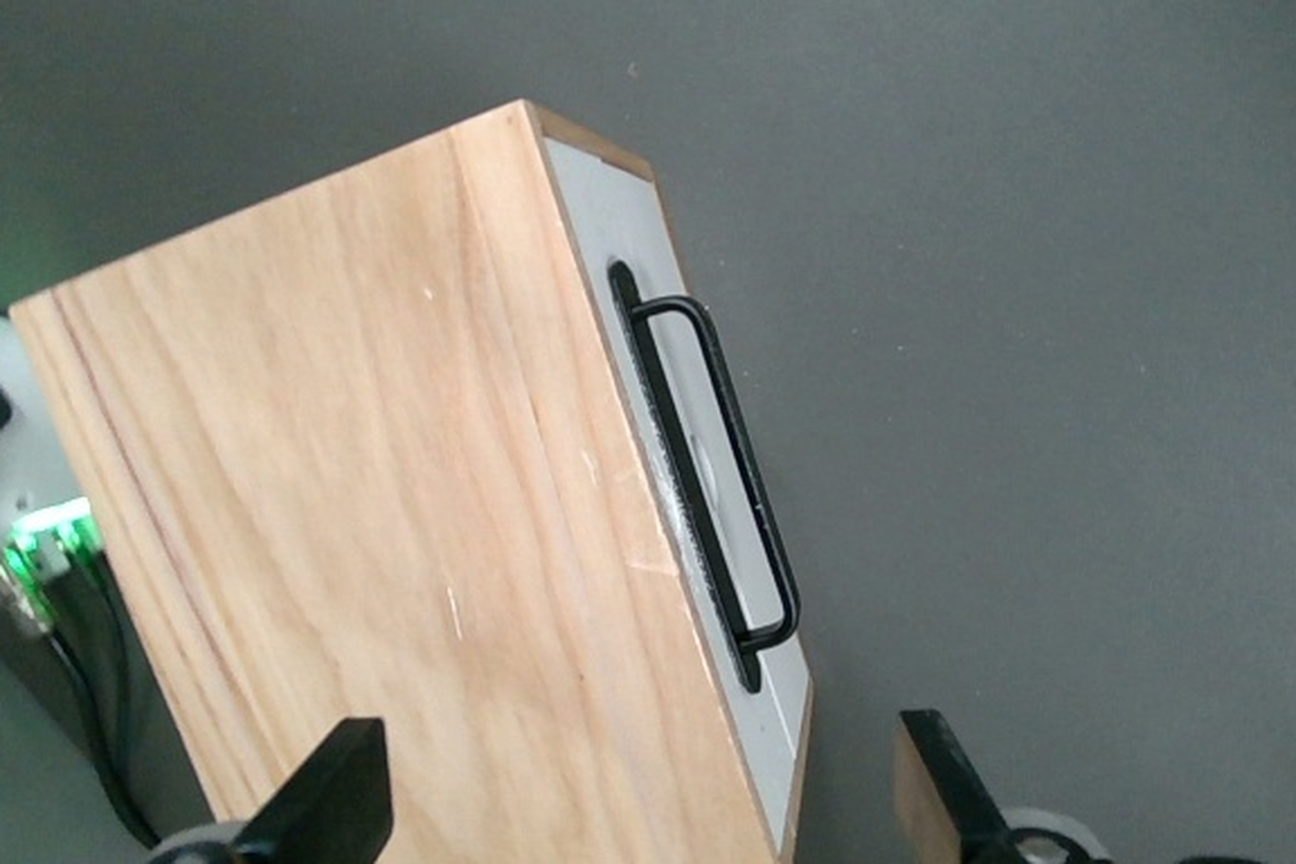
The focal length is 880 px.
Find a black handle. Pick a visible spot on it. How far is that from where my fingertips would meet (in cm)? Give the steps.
Where the fingertips would meet: pixel (645, 771), depth ≈ 16.4 cm
Black handle: pixel (750, 640), depth ≈ 40.1 cm
Ahead = object depth − fingertip depth = 40.1 − 16.4 = 23.7 cm
Right of the fingertips ≈ 3.4 cm
Down from the fingertips ≈ 2.9 cm
Total distance = √(ahead² + right² + down²) = √(23.7² + 3.4² + 2.9²) = 24.1 cm
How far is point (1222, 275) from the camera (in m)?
0.487
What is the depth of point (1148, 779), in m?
0.546
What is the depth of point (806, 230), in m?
0.523
